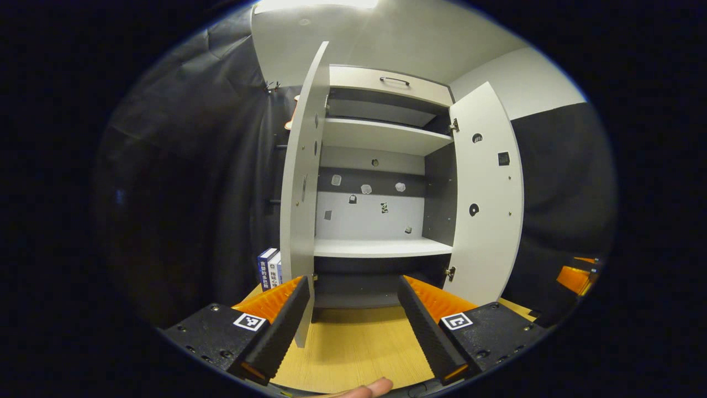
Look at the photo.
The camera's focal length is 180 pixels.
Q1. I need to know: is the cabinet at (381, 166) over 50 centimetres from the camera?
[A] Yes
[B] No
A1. [A] Yes

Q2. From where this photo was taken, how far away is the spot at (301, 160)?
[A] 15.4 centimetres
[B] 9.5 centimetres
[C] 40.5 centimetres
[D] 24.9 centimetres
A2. [D] 24.9 centimetres

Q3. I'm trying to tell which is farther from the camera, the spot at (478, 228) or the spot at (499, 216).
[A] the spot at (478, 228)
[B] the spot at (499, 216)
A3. [A] the spot at (478, 228)

